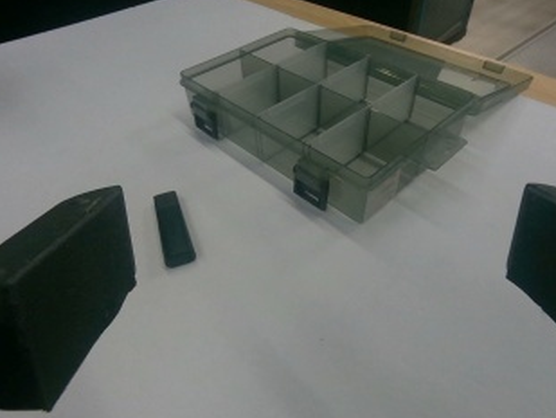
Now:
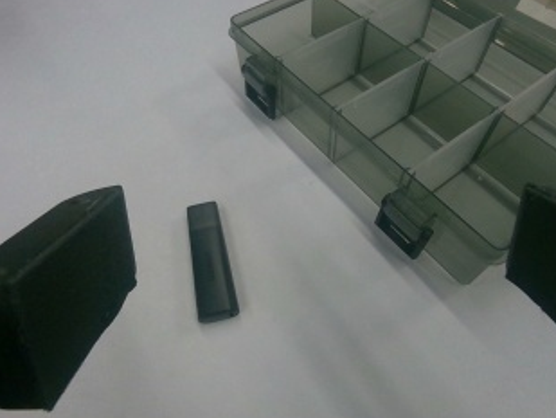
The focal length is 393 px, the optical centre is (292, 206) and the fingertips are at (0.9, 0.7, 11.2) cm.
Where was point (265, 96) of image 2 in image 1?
[208, 121]
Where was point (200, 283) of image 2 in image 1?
[165, 240]
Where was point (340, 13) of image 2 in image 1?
[261, 65]
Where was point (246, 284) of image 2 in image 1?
[201, 241]
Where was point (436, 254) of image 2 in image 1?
[337, 205]
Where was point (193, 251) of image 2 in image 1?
[159, 224]
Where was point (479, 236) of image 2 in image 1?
[355, 174]
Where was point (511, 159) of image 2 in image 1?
[388, 146]
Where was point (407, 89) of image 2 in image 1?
[310, 106]
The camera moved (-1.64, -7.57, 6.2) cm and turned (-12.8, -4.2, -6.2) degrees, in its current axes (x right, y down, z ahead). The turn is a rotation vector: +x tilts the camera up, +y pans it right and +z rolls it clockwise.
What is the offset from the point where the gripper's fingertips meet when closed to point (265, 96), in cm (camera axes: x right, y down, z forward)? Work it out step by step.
Match in image 1: (208, 121)
Lens distortion: small
Without the rotation = (208, 121) rotated by (12.8, 4.2, 6.2) degrees = (248, 17)
Shift in y = 17 - 96 = -79 px
Pixels from centre = 17 - 206 = -189 px
Depth = (focal length · move down - pixels from centre · move ahead) / shift = (393 · (-7.57) - (-189) · 6.2) / (-79) = (-2975.01 - (-1171.8)) / (-79) = -1803.21 / (-79) = 22.8 cm
Right of the camera = (x - centre x) · depth / focal length = (265 - 292) · 22.8 / 393 = -1.6 cm
Down from the camera = (y - centre y) · depth / focal length = (96 - 206) · 22.8 / 393 = -6.4 cm
From the fingertips = (right, down, depth) - fingertips = (-1.6, -6.4, 22.8) - (0.9, 0.7, 11.2) = (-2.5, -7.1, 11.6) cm
Between the fingers? no
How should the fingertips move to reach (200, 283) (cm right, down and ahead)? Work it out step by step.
Match in image 1: (165, 240)
Lens distortion: small
Without the rotation = (165, 240) rotated by (12.8, 4.2, 6.2) degrees = (197, 140)
Shift in y = 140 - 283 = -143 px
Pixels from centre = 140 - 206 = -66 px
Depth = (focal length · move down - pixels from centre · move ahead) / shift = (393 · (-7.57) - (-66) · 6.2) / (-143) = (-2975.01 - (-409.2)) / (-143) = -2565.81 / (-143) = 17.9 cm
Right of the camera = (x - centre x) · depth / focal length = (200 - 292) · 17.9 / 393 = -4.2 cm
Down from the camera = (y - centre y) · depth / focal length = (283 - 206) · 17.9 / 393 = 3.5 cm
From the fingertips = (right, down, depth) - fingertips = (-4.2, 3.5, 17.9) - (0.9, 0.7, 11.2) = (-5.1, 2.8, 6.7) cm
Between the fingers? no
